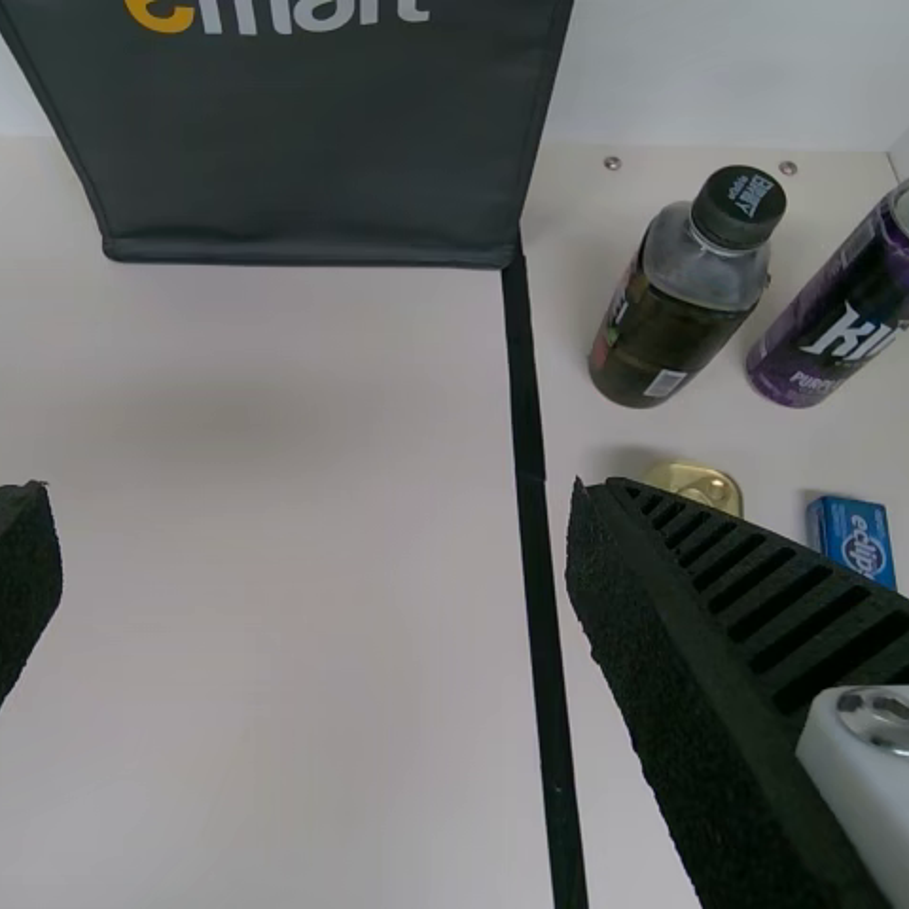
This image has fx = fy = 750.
**In a 1x2 grid whose cells are indexed by decreasing x, which cell contains the bottle at (695, 279), column 1 or column 0?**
column 0

**If the image were cropped to keep only x < width / 2, would the small blue box at (847, 529) be cut out?**
yes

**Swinging the camera right or left would put the bottle at (695, 279) farther from the centre of view. Which is it?**
left

